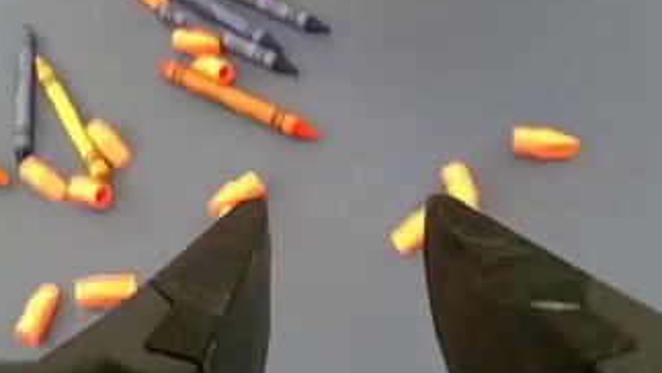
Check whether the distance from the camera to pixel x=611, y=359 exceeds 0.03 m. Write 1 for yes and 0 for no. 1
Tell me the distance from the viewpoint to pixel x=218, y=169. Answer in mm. 303 mm
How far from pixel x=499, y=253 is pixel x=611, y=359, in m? 0.024 m
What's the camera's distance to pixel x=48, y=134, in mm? 329 mm
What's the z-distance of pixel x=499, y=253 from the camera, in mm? 86 mm
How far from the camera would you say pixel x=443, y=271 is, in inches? 3.9 in
